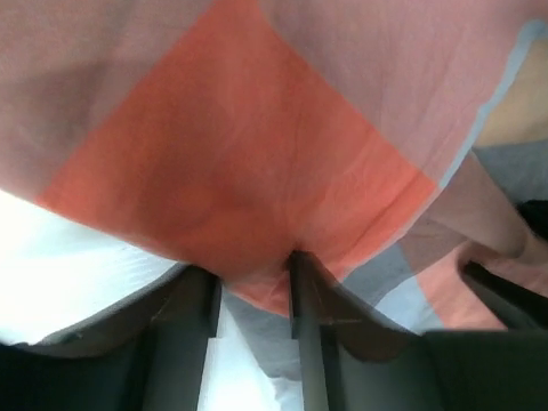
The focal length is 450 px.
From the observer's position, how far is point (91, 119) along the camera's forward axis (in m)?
0.101

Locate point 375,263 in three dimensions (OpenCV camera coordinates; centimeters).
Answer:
(4.2, 2.4, 18.5)

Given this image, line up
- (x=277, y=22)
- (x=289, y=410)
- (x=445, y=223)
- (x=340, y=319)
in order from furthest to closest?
(x=289, y=410) → (x=445, y=223) → (x=277, y=22) → (x=340, y=319)

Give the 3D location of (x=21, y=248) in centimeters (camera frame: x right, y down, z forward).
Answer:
(-7.4, 1.2, 12.9)

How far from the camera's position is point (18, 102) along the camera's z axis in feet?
0.309

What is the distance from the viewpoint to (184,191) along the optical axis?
0.116 meters

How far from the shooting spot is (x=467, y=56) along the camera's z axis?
5.29 inches

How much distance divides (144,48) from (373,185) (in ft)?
0.252

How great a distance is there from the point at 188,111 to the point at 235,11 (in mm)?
25

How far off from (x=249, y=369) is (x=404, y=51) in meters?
0.150

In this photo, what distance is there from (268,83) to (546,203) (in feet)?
0.463

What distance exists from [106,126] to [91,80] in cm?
1.0

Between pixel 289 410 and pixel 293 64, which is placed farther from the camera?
pixel 289 410

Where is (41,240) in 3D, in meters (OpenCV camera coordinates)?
(-0.068, 0.010, 0.130)

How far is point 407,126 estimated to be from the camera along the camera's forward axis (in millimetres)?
134

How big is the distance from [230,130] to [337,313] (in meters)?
0.053

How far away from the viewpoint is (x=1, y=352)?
3.6cm

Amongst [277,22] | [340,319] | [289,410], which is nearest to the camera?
[340,319]

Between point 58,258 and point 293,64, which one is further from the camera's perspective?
point 58,258

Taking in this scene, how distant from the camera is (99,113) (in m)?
0.102

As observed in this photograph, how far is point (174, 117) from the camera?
10.7 centimetres

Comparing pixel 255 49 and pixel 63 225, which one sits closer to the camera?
pixel 255 49

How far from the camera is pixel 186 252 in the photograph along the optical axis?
124 millimetres
